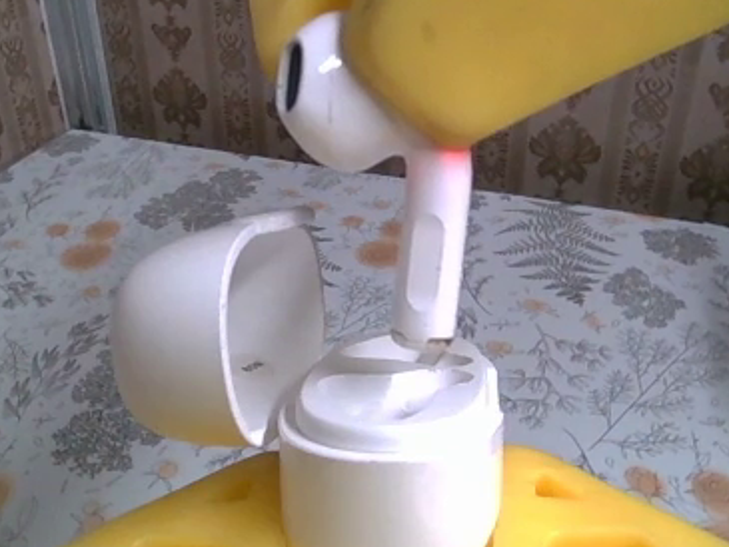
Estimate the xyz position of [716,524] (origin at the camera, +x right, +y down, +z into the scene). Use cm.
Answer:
(18.5, 13.1, 41.5)

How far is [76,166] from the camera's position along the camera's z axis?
2.512ft

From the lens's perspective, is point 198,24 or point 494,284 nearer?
point 494,284

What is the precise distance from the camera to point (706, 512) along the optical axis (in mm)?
421

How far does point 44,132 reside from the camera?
0.862 m

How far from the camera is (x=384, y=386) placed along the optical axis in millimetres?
74

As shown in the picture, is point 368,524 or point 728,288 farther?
point 728,288

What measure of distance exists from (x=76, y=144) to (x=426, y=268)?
2.661 ft

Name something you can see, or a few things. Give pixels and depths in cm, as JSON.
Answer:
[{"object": "charging case", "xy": [388, 530], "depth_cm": 6.8}, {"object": "white earbud", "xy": [348, 100], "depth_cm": 6.8}]

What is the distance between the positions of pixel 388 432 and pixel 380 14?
3.5 cm

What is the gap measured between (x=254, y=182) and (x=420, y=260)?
0.681m

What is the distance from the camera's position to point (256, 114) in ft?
2.743

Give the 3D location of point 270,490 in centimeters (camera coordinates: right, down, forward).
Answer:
(-1.0, 2.2, 8.2)

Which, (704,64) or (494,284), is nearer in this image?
(494,284)

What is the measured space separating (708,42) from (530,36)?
2.196ft

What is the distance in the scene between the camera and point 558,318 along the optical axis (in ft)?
1.838

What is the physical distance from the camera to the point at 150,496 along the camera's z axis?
0.434 metres

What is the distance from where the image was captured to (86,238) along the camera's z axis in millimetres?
657
